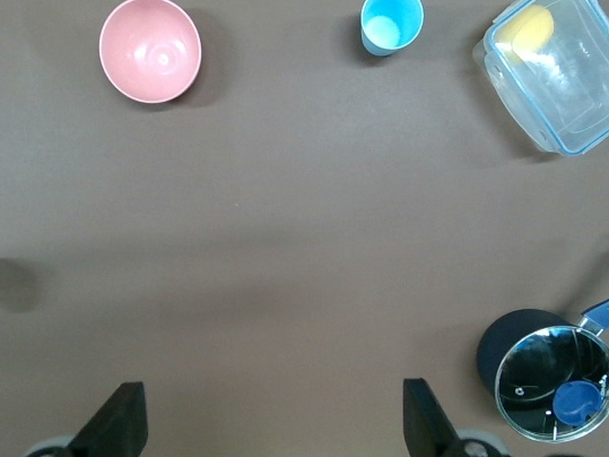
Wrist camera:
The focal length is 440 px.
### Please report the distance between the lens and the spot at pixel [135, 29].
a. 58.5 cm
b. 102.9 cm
a. 58.5 cm

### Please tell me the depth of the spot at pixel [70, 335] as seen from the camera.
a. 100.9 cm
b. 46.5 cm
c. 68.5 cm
c. 68.5 cm

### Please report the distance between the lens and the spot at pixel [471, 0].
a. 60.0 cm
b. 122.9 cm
a. 60.0 cm

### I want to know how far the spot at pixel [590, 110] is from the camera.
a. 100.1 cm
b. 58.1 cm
b. 58.1 cm

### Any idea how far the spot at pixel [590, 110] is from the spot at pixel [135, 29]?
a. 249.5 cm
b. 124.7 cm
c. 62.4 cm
c. 62.4 cm

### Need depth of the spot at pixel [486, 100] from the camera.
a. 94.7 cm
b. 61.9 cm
b. 61.9 cm

